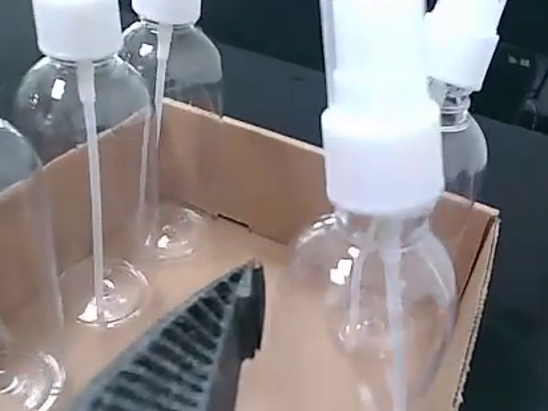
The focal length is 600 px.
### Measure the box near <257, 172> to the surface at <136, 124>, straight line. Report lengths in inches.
About 2.7 inches

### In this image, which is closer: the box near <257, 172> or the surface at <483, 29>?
The surface at <483, 29>

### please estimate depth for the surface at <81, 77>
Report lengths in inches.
About 6.7 inches

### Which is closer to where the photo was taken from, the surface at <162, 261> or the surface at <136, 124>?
The surface at <136, 124>

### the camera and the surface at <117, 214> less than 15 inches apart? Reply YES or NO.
YES

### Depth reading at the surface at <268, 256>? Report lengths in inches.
About 10.1 inches

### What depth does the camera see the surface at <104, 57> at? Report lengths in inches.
About 6.7 inches

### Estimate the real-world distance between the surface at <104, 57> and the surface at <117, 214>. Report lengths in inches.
About 2.7 inches

